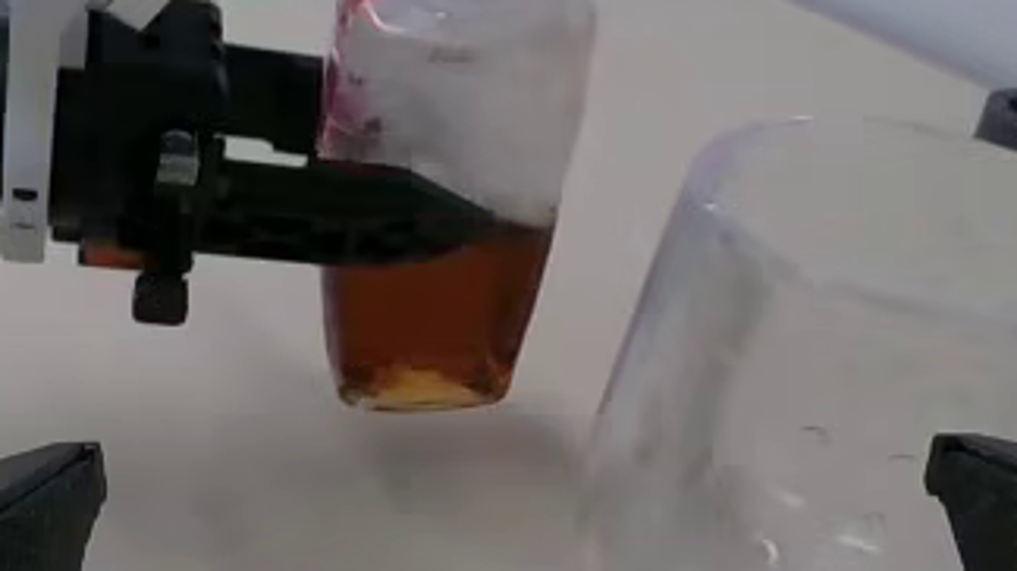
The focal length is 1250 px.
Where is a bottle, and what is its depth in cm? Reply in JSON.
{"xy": [462, 26], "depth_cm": 28.2}
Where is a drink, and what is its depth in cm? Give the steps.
Pixel: (422, 334)
Edges: (327, 334), (533, 311)
Size in the image = sqrt((533 - 327)**2 + (334 - 311)**2) = 207 px
Physical size ~ 5.7 cm
Distance from the camera = focal length * physical size / size in the image = 1250 * 5.7 / 207 = 34.4 cm
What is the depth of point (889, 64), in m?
0.719
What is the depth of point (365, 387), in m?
0.347
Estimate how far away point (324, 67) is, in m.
0.311
